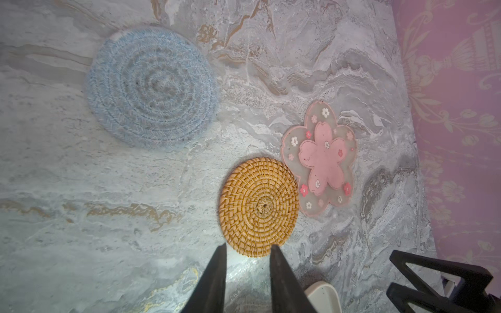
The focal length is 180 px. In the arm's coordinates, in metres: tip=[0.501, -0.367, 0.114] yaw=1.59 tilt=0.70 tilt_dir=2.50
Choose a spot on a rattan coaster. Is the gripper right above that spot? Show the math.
Rattan coaster: pixel (260, 200)
Where the gripper would land: (203, 213)
Offset right in the picture ≈ 0.064 m
Offset up in the picture ≈ 0.007 m
Picture right, in the arm's axes = (cos(yaw), sin(yaw)) = (cos(1.59), sin(1.59)) = (-0.019, 1.000)
Picture up, in the arm's axes = (-sin(yaw), cos(yaw)) = (-1.000, -0.019)
Move = offset right · picture right + offset up · picture up = 0.064 · (-0.019, 1.000) + 0.007 · (-1.000, -0.019) = (-0.008, 0.064) m
New position = tip + move = (0.501, -0.367) + (-0.008, 0.064) = (0.493, -0.303) m
Distance to move = √((-0.008)² + 0.064²) = 0.064 m
Lined up (within 0.02 m)? 0.064 ≥ 0.02, so no
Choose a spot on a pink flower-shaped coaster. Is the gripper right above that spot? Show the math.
Pink flower-shaped coaster: pixel (319, 146)
Where the gripper would land: (203, 213)
Offset right in the picture ≈ 0.165 m
Offset up in the picture ≈ 0.071 m
Picture right, in the arm's axes = (cos(yaw), sin(yaw)) = (cos(1.59), sin(1.59)) = (-0.019, 1.000)
Picture up, in the arm's axes = (-sin(yaw), cos(yaw)) = (-1.000, -0.019)
Move = offset right · picture right + offset up · picture up = 0.165 · (-0.019, 1.000) + 0.071 · (-1.000, -0.019) = (-0.074, 0.164) m
New position = tip + move = (0.501, -0.367) + (-0.074, 0.164) = (0.427, -0.203) m
Distance to move = √((-0.074)² + 0.164²) = 0.180 m
Lined up (within 0.02 m)? 0.180 ≥ 0.02, so no
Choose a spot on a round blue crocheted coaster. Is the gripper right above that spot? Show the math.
Round blue crocheted coaster: pixel (152, 85)
Where the gripper would land: (203, 213)
Offset right in the picture ≈ -0.049 m
Offset up in the picture ≈ 0.113 m
Picture right, in the arm's axes = (cos(yaw), sin(yaw)) = (cos(1.59), sin(1.59)) = (-0.019, 1.000)
Picture up, in the arm's axes = (-sin(yaw), cos(yaw)) = (-1.000, -0.019)
Move = offset right · picture right + offset up · picture up = -0.049 · (-0.019, 1.000) + 0.113 · (-1.000, -0.019) = (-0.112, -0.051) m
New position = tip + move = (0.501, -0.367) + (-0.112, -0.051) = (0.389, -0.418) m
Distance to move = √((-0.112)² + (-0.051)²) = 0.123 m
Lined up (within 0.02 m)? 0.123 ≥ 0.02, so no
